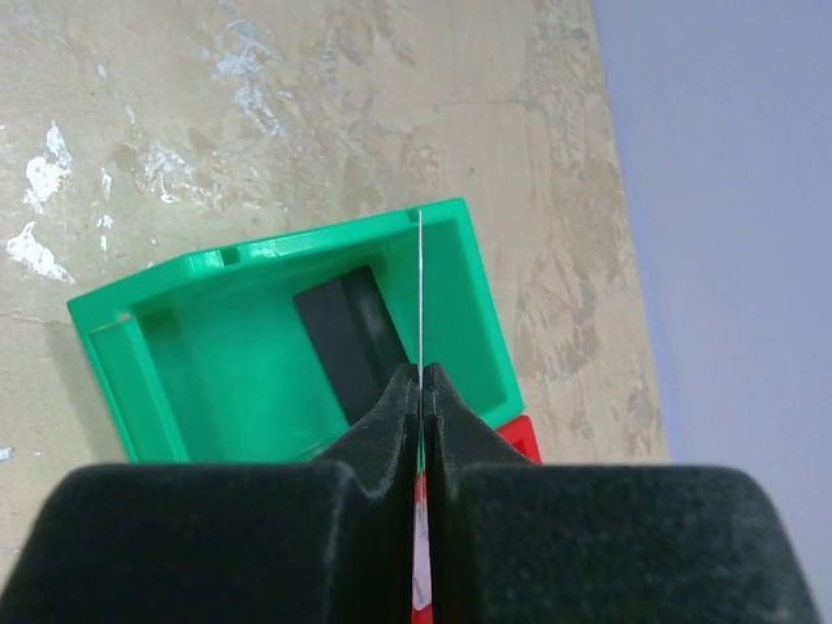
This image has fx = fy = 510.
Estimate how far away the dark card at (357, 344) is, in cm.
32.5
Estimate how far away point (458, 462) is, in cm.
7.8
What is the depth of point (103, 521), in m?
0.032
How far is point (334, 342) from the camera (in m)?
0.300
